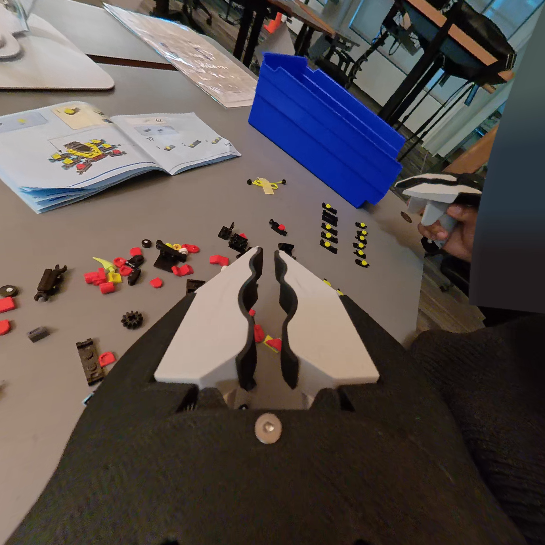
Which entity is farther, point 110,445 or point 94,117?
point 94,117

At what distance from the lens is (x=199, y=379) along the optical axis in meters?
0.064

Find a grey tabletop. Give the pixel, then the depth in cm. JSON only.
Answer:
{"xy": [207, 199], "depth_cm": 27.1}

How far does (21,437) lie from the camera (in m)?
0.117

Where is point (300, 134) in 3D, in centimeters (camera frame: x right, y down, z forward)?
(4.9, -24.1, 40.0)

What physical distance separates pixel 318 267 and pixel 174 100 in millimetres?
343

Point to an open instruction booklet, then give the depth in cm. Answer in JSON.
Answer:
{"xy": [103, 148], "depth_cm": 21.8}

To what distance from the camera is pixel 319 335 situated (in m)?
0.077

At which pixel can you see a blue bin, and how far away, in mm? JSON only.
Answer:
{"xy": [321, 129], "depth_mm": 379}

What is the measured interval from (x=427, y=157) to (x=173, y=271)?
242.68 inches

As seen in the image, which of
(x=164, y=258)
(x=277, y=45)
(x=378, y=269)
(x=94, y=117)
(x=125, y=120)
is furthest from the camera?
(x=277, y=45)

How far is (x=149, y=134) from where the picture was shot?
0.922 ft

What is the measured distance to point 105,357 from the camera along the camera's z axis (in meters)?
0.149

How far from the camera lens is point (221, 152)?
1.073 ft

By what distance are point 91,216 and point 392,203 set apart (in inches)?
22.57

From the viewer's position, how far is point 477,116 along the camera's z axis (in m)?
3.891

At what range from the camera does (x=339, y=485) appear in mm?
42

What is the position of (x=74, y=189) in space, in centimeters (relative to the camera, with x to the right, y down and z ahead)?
(-16.9, -7.1, 19.5)

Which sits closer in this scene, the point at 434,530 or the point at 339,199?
the point at 434,530

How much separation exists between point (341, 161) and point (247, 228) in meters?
0.237
